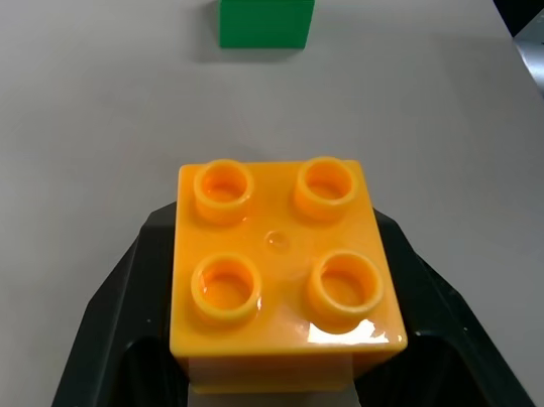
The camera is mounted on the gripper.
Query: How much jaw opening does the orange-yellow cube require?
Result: 3.4 cm.
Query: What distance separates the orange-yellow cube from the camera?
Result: 6.0 cm.
